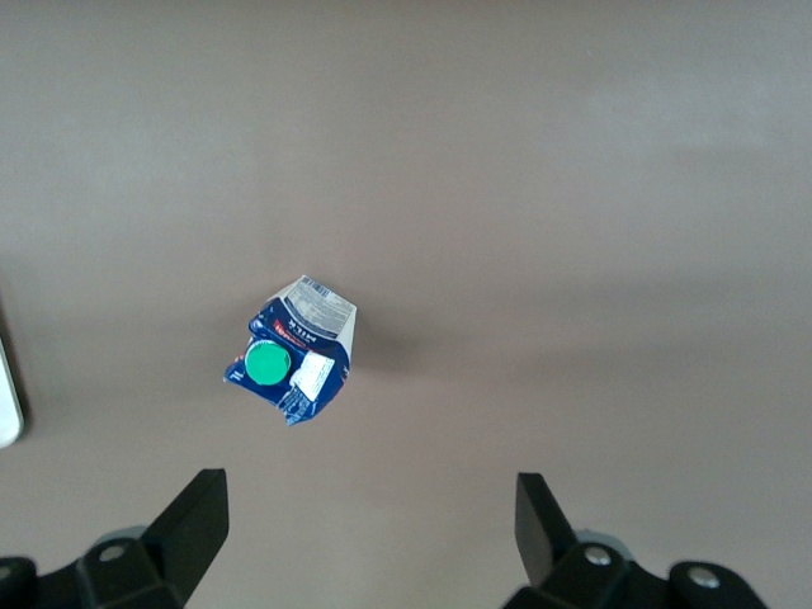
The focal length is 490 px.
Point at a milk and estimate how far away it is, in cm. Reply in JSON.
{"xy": [298, 362], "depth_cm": 35.1}
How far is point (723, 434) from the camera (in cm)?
60.0
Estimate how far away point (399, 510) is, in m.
0.613
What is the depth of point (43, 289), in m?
0.543
